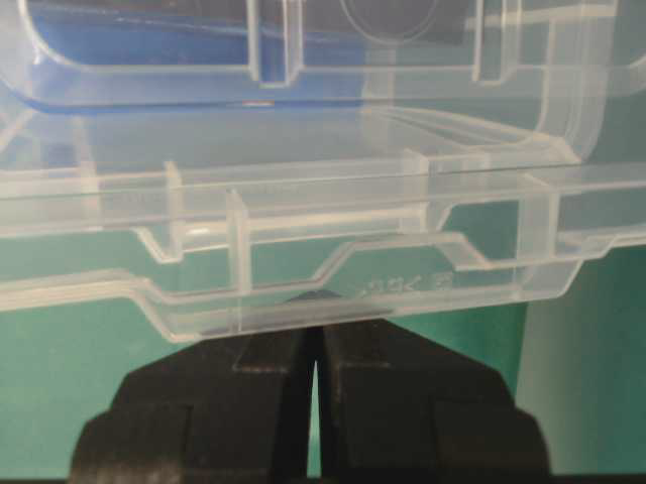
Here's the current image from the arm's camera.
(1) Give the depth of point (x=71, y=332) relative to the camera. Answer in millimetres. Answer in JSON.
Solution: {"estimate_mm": 343}
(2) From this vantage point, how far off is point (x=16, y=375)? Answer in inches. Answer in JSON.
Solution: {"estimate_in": 13.4}
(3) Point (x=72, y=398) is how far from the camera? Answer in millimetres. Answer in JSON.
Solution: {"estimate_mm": 352}
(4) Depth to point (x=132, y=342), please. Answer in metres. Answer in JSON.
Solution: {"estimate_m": 0.355}
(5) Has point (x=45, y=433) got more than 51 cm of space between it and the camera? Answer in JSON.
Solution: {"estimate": false}
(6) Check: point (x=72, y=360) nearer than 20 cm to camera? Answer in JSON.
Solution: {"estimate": false}
